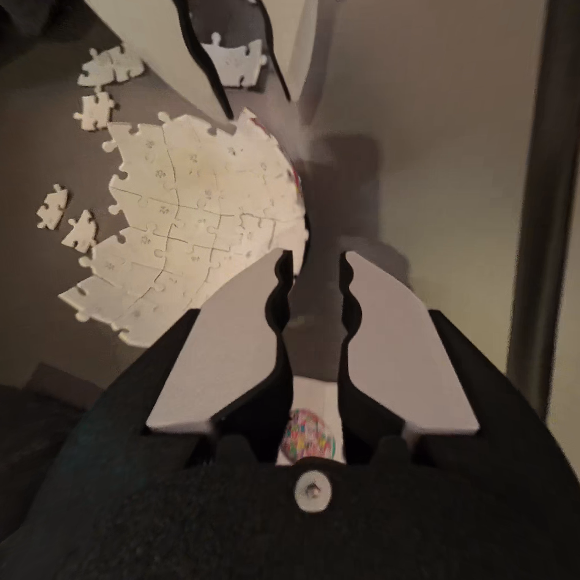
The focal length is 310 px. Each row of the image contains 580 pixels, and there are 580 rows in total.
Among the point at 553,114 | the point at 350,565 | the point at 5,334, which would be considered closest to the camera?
the point at 350,565

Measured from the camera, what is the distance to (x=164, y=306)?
19.9cm

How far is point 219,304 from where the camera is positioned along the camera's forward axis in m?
0.097

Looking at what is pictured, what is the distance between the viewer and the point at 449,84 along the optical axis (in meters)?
0.166

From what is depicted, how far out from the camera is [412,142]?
177 millimetres

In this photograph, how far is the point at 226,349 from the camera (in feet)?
0.269

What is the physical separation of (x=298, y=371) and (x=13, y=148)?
1.101ft

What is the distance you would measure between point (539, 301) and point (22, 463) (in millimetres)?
329

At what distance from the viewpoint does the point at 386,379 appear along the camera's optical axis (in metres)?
0.071

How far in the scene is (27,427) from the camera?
0.243 m

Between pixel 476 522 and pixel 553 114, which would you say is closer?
pixel 476 522

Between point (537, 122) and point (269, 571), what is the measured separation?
21.8 cm

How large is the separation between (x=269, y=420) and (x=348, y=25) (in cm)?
22.8

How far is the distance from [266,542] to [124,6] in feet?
0.468

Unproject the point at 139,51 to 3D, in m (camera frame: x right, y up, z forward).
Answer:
(-0.051, 0.083, 0.109)

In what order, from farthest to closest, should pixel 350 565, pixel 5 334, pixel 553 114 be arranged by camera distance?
1. pixel 5 334
2. pixel 553 114
3. pixel 350 565

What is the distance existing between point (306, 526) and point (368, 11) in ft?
0.814

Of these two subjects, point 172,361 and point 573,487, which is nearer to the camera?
point 573,487

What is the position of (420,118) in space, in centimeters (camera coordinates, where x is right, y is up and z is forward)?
(7.9, 10.3, 17.3)

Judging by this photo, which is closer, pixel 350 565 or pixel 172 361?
pixel 350 565

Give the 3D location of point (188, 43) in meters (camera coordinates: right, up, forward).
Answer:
(-0.034, 0.085, 0.106)

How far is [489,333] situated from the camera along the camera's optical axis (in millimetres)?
172

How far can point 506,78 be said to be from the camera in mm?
155
